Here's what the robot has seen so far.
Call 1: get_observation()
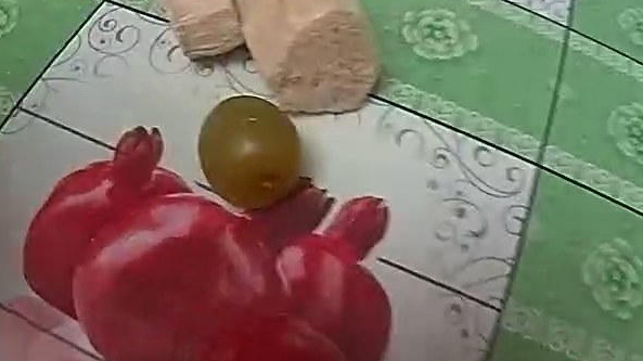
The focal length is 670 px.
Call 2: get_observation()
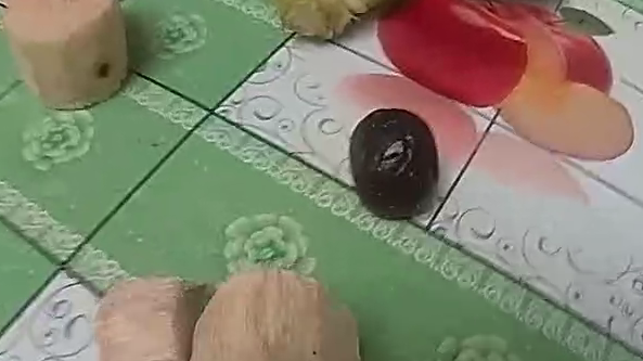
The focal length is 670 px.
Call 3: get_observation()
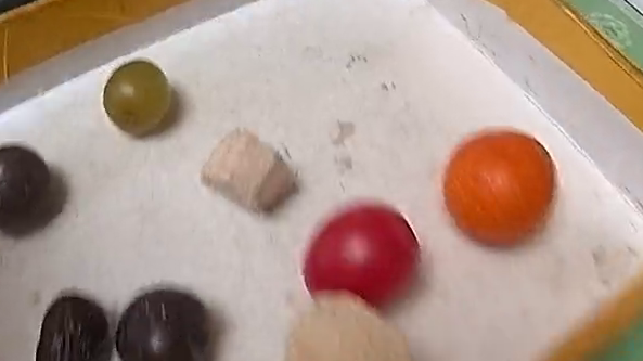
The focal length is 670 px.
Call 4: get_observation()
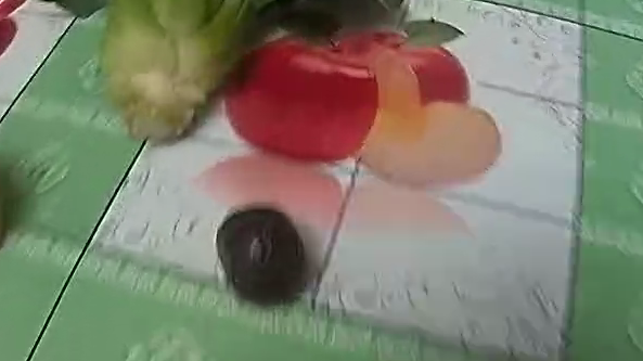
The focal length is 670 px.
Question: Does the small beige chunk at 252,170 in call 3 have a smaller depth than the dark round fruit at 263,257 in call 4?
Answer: nope

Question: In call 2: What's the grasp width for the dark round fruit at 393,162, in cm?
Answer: 2.2 centimetres

